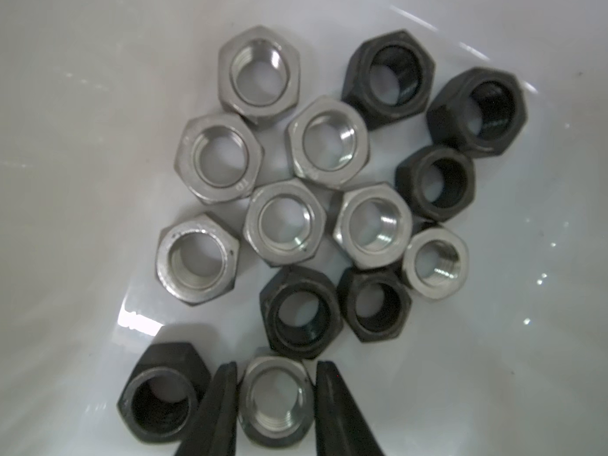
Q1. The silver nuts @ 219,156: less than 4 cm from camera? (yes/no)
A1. no

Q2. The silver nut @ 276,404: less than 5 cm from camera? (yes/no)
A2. no

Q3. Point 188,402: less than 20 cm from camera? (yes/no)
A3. yes

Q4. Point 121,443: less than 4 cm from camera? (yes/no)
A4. no

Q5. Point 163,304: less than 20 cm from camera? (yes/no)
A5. yes

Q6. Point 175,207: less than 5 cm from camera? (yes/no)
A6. no

